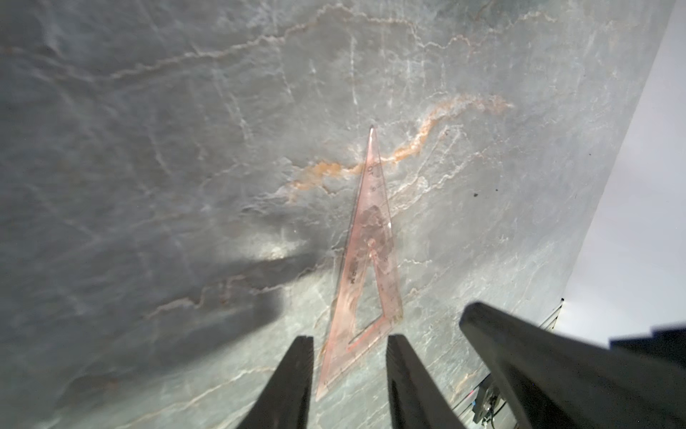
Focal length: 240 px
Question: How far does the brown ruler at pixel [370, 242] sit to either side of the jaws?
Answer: right 1.3 centimeters

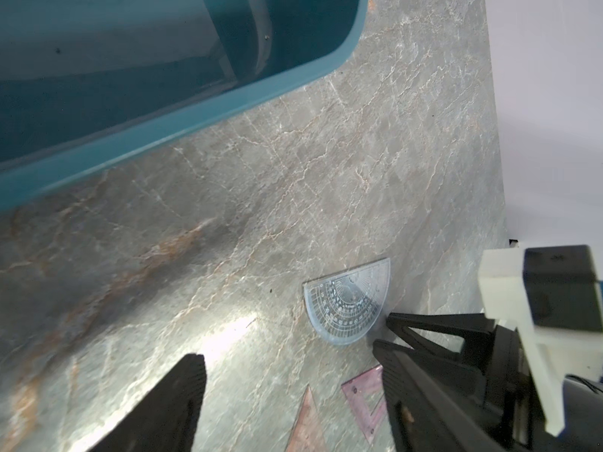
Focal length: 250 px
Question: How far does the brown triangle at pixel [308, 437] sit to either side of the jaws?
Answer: right 1.4 centimeters

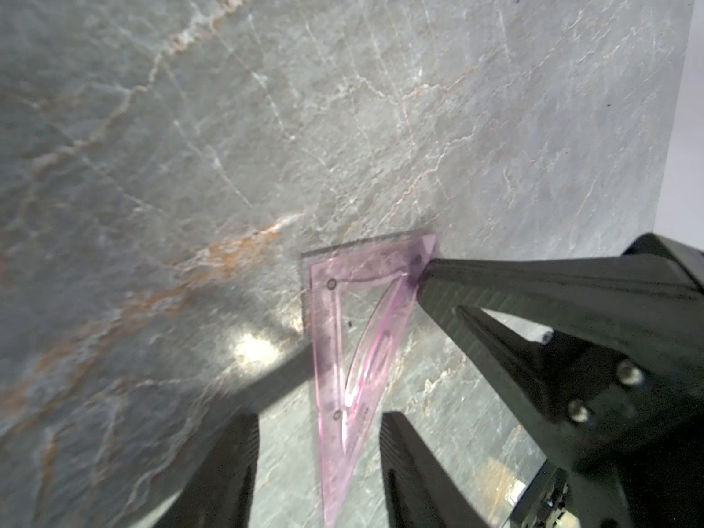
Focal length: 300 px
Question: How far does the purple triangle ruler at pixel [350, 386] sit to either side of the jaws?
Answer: right 1.5 centimeters

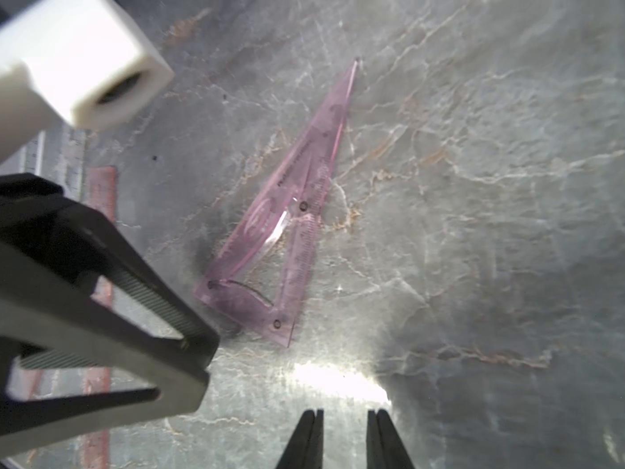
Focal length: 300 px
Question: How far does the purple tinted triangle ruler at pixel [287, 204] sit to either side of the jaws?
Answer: left 2.5 centimeters

